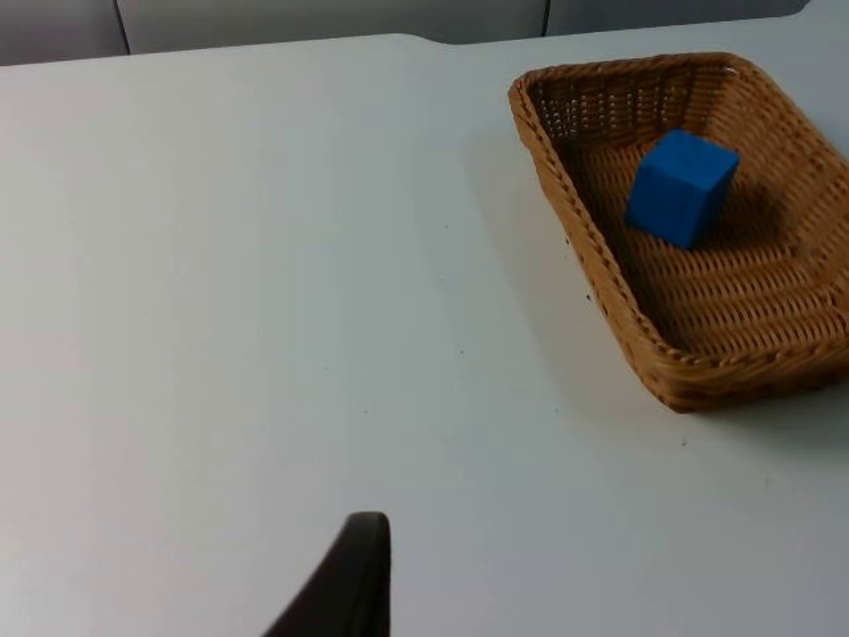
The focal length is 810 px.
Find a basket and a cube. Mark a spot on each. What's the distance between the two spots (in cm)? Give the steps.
Basket: pixel (592, 247), depth ≈ 49.0 cm
Cube: pixel (681, 186), depth ≈ 53.6 cm
Offset across the image ≈ 8.0 cm
Depth offset = 53.6 - 49.0 = 4.6 cm
Distance = sqrt(offset across the image^2 + depth offset^2) = sqrt(8.0^2 + 4.6^2) = 9.2 cm
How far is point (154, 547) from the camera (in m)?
0.425
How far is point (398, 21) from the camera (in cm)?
81.3
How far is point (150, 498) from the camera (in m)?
0.443
